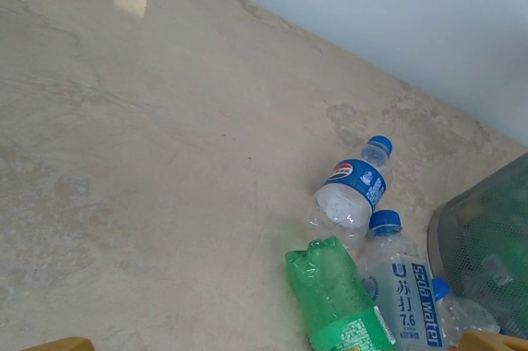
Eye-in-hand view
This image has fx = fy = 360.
**Question:** Does the blue cap at (382, 142) have to shift right to be in line with the gripper, which stays put? Answer yes or no.
**Answer:** no

**Question:** Tell me whether the green bottle at (352, 341) has to head closer to the camera or farther from the camera to reach the blue cap at (382, 142).
**Answer:** farther

**Question:** With the gripper held still, toward which side of the image should the blue-labelled bottle at (345, 202) be moved to come in line with it?
**Answer:** left

**Question:** The green bottle at (352, 341) left of gripper? Answer yes or no.
**Answer:** no

